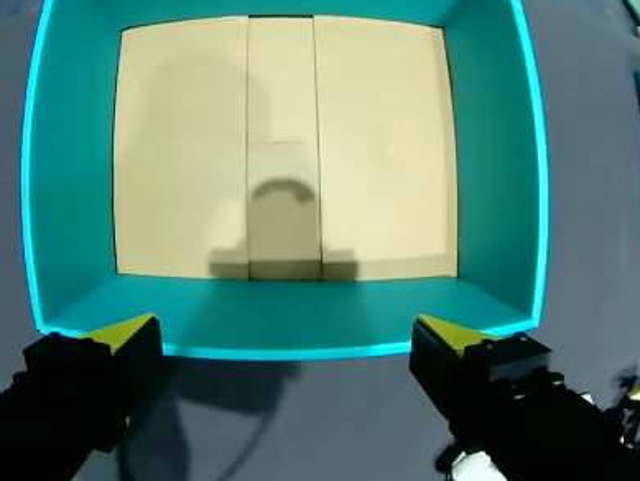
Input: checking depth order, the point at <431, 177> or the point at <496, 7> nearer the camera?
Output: The point at <496, 7>.
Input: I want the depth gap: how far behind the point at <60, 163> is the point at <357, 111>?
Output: 0.103 meters.
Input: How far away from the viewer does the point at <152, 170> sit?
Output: 0.310 meters.
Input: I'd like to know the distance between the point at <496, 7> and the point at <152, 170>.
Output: 0.349 meters.
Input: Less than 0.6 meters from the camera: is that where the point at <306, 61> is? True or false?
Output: True.
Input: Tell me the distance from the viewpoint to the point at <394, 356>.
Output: 0.362 meters.
